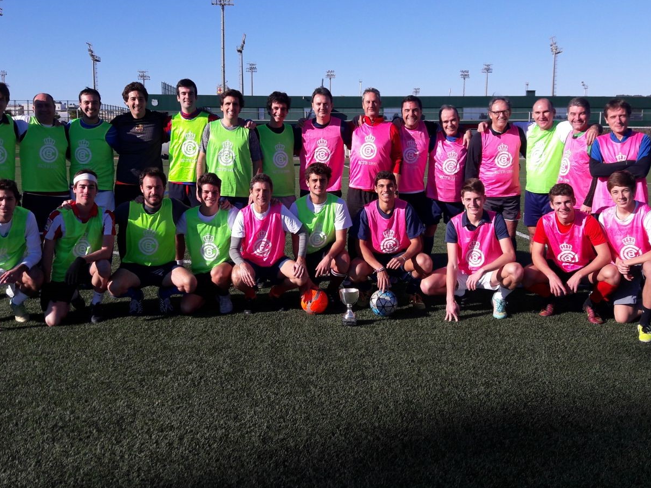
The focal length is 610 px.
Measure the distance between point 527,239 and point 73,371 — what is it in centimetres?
601

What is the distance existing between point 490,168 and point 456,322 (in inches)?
69.1

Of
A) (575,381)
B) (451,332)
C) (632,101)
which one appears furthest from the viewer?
(632,101)

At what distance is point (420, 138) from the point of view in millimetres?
5600

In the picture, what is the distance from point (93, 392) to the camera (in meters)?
3.25

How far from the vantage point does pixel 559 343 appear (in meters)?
4.11

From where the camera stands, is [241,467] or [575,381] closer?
[241,467]

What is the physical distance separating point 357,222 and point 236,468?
296 centimetres

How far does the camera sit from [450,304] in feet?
15.2

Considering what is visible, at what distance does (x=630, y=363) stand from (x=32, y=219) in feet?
13.8

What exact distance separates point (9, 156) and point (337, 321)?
3131 millimetres

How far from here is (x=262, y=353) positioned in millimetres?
3847

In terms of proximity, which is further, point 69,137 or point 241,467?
point 69,137

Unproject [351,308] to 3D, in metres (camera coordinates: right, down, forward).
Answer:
(0.20, 0.50, 4.71)

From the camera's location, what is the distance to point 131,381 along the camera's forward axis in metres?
3.41

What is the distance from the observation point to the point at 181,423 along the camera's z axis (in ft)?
9.62

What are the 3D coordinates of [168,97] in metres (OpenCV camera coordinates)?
(-12.92, -12.00, 49.55)

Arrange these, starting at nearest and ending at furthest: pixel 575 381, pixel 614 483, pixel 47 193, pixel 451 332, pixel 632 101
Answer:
pixel 614 483 → pixel 575 381 → pixel 451 332 → pixel 47 193 → pixel 632 101

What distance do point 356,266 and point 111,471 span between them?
2.90m

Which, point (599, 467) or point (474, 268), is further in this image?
point (474, 268)

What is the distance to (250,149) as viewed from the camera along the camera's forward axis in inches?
214

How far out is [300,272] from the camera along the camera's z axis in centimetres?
472

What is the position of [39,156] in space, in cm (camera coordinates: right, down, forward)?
(-247, -75, 519)
